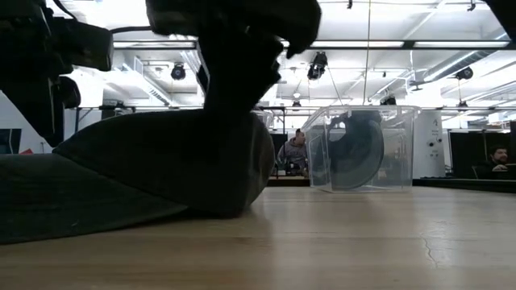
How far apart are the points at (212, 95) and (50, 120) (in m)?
0.183
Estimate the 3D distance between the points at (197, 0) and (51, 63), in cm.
17.0
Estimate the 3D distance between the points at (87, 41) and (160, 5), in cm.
15.6
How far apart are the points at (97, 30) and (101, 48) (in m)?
0.020
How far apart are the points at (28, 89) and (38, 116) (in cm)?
2.6
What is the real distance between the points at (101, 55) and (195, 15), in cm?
17.4
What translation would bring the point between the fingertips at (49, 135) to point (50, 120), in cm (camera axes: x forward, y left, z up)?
-1.4, -1.2, 1.4
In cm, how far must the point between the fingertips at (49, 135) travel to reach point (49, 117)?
2.6
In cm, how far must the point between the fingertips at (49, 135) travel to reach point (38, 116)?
2.7
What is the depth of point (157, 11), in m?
0.201
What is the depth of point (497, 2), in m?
0.336
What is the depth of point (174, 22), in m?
0.219
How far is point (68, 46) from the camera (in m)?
0.296
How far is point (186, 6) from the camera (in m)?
0.194
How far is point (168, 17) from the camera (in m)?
0.210
